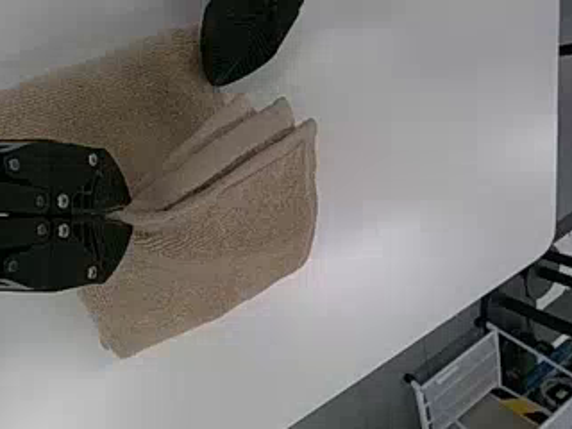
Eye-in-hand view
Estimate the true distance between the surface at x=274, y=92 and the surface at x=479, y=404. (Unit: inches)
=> Around 92.0 in.
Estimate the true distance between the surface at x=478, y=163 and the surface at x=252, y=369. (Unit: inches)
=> Around 14.3 in.
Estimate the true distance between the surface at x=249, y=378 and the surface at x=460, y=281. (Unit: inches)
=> Around 12.2 in.
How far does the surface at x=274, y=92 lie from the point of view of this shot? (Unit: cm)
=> I'd estimate 34.4 cm.
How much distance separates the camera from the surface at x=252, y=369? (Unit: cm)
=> 40.3 cm, roughly.
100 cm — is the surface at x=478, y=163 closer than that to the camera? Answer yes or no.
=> yes
